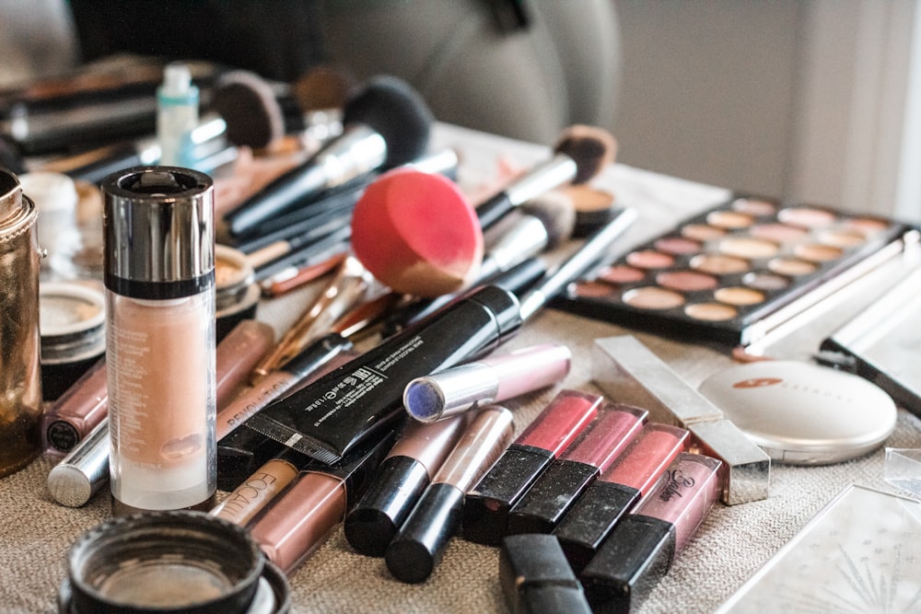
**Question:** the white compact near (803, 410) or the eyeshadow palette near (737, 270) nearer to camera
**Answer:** The white compact is the nearer one.

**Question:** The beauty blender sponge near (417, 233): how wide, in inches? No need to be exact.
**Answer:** Maybe 2 in.

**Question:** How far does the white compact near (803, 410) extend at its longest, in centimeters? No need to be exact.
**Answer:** Roughly 8 cm.

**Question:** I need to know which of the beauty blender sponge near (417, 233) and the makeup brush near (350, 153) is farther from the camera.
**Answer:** the makeup brush

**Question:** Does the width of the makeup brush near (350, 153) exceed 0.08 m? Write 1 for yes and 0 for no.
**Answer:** 0

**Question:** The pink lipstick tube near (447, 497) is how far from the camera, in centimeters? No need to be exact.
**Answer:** Approximately 59 cm.

